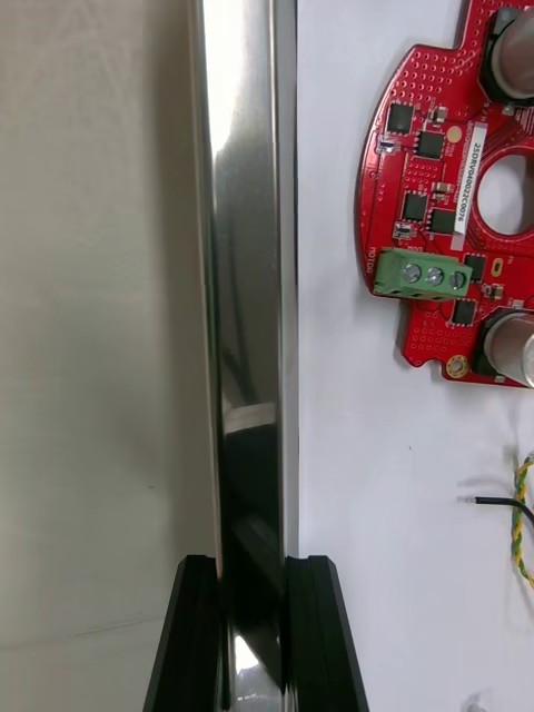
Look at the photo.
Quick one: the spot at (505, 664) nearer the lens than the circuit board at (456, 223)?
No.

Which is closer to where the photo was taken from, the spot at (431, 255) or the spot at (483, 550)?
The spot at (431, 255).

am i right that the spot at (199, 534) is further from camera than the spot at (37, 209)
Yes.

